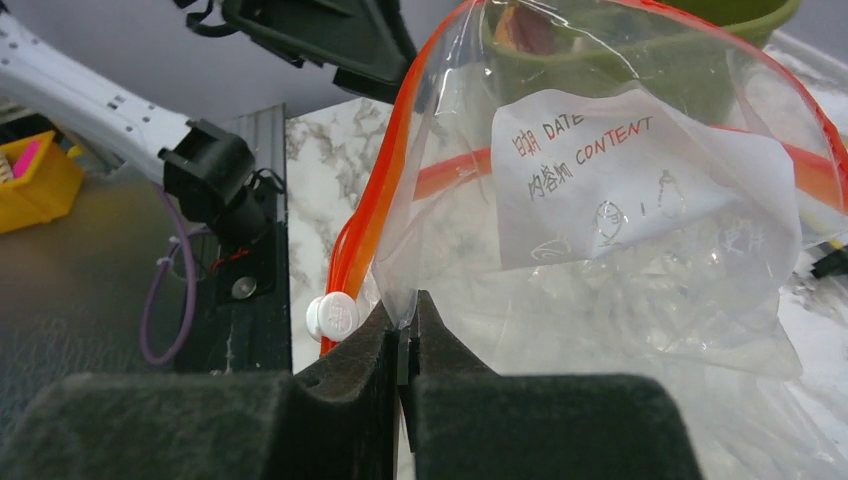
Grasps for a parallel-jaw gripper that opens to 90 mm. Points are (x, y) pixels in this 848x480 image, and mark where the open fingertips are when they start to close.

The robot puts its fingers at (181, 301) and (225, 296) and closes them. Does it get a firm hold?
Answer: Yes

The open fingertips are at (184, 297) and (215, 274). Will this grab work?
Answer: Yes

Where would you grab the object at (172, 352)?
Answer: [[182, 302], [225, 292]]

